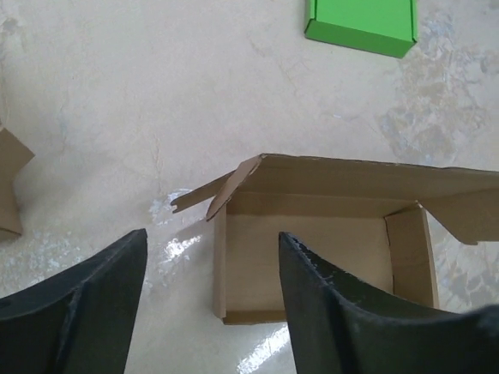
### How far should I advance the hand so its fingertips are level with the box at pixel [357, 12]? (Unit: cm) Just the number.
31.8

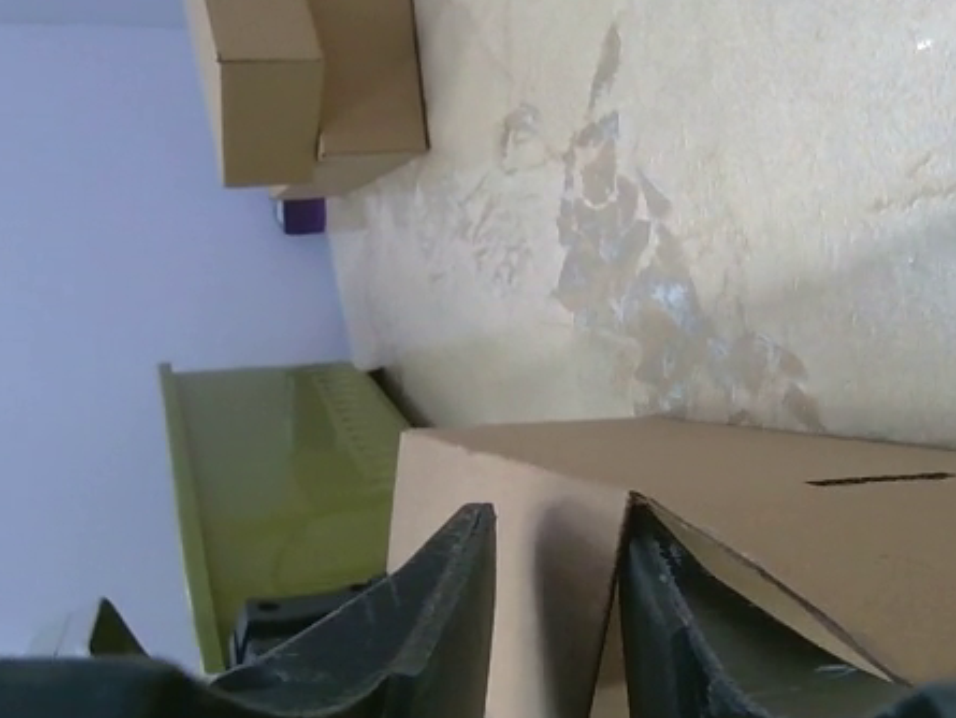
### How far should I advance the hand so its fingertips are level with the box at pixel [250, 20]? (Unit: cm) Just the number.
33.5

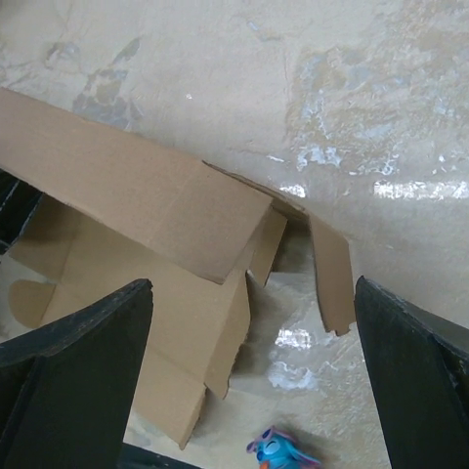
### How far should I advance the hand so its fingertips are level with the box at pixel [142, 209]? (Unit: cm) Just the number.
5.0

